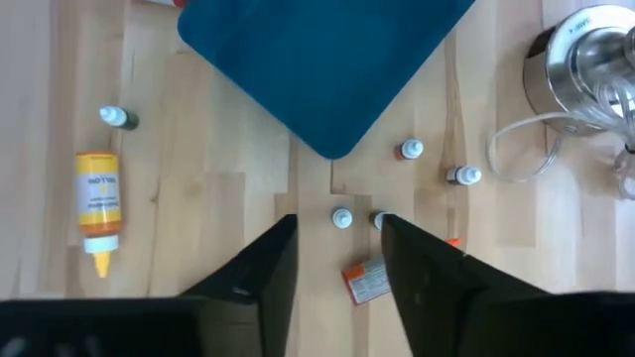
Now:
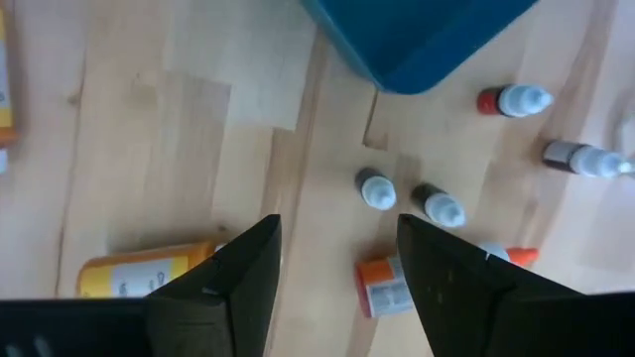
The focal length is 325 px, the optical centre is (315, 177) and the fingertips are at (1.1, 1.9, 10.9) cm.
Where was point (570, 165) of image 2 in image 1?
[457, 180]
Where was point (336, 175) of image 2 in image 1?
[319, 215]
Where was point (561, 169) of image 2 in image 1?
[459, 184]
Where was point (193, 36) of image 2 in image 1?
[220, 148]
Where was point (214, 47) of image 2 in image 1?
[233, 153]
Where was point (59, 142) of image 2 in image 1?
[146, 226]
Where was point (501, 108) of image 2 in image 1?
[404, 155]
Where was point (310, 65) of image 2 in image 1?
[289, 152]
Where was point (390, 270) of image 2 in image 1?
[363, 268]
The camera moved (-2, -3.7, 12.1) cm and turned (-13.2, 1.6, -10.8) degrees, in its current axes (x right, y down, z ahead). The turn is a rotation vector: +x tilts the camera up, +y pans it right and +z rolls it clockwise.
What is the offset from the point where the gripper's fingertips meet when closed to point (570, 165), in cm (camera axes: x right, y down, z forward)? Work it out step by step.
Same point in image 1: (457, 180)
Lens distortion: small
With the camera's turn undone = (457, 180) rotated by (13.2, -1.6, 10.8) degrees = (452, 131)
Disparity in x = 452 − 570 = -118 px
Pixels from centre = 452 − 315 = 137 px
Depth = (focal length × move right − pixels from centre × move ahead) ÷ disparity = (325 × (-2) − 137 × 12.1) ÷ (-118) = (-650 − 1657.7) ÷ (-118) = -2307.7 ÷ (-118) = 19.6 cm
Right of the camera ≈ 15.6 cm
Down from the camera ≈ -0.8 cm
From the fingertips = (right, down, depth) − fingertips = (15.6, -0.8, 19.6) − (1.1, 1.9, 10.9) = (14.5, -2.7, 8.7) cm
Would the fingertips close on that exact spot? no
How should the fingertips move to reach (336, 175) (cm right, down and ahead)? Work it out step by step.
Same point in image 1: (319, 215)
Lens distortion: small
With the camera's turn undone = (319, 215) rotated by (13.2, -1.6, 10.8) degrees = (310, 139)
Disparity in y = 139 − 175 = -36 px
Pixels from centre = 139 − 177 = -38 px
Depth = (focal length × move down − pixels from centre × move ahead) ÷ disparity = (325 × (-3.7) − (-38) × 12.1) ÷ (-36) = (-1202.5 − (-459.8)) ÷ (-36) = -742.7 ÷ (-36) = 20.6 cm
Right of the camera = (x − centre x) × depth ÷ focal length = (336 − 315) × 20.6 ÷ 325 = 1.3 cm
Down from the camera = (y − centre y) × depth ÷ focal length = (175 − 177) × 20.6 ÷ 325 = -0.1 cm
From the fingertips = (right, down, depth) − fingertips = (1.3, -0.1, 20.6) − (1.1, 1.9, 10.9) = (0.2, -2.0, 9.7) cm
Would the fingertips close on that exact spot? no
